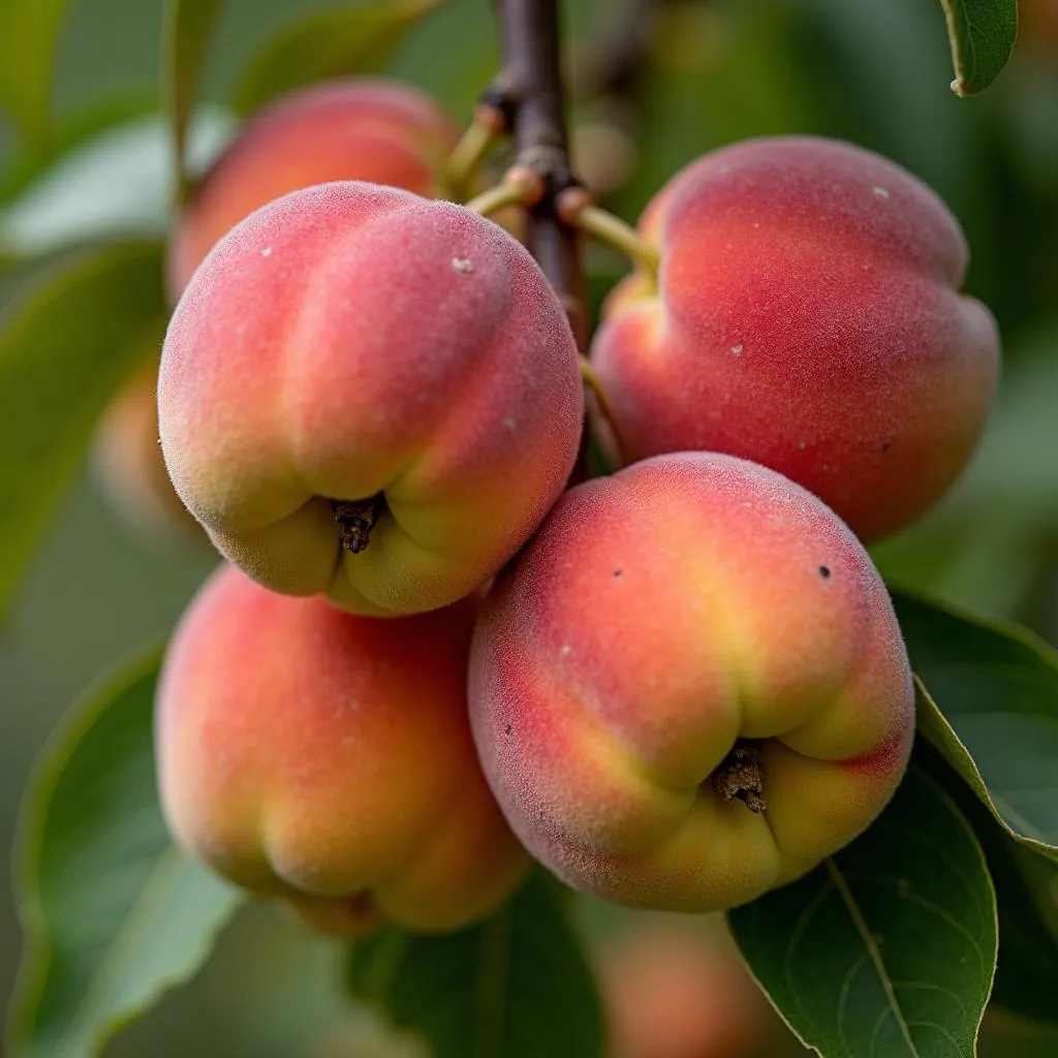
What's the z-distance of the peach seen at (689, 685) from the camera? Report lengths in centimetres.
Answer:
32.9 cm
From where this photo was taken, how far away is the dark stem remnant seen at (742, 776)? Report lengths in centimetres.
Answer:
34.2 cm
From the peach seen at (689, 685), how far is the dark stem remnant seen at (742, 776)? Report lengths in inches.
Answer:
0.9 in
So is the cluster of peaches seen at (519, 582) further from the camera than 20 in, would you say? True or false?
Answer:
false
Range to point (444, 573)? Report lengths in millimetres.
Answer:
342 mm
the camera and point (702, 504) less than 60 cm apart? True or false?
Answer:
true
